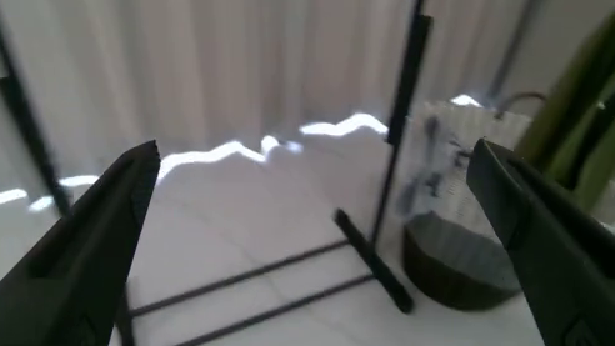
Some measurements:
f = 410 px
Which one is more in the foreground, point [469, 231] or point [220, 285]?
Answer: point [469, 231]
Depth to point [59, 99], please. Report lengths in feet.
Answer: 4.1ft
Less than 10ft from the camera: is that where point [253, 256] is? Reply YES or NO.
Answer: YES
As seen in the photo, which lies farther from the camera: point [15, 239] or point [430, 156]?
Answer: point [15, 239]
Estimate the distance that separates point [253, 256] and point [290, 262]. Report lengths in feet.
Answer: 0.4ft
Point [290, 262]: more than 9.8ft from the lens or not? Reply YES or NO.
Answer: NO
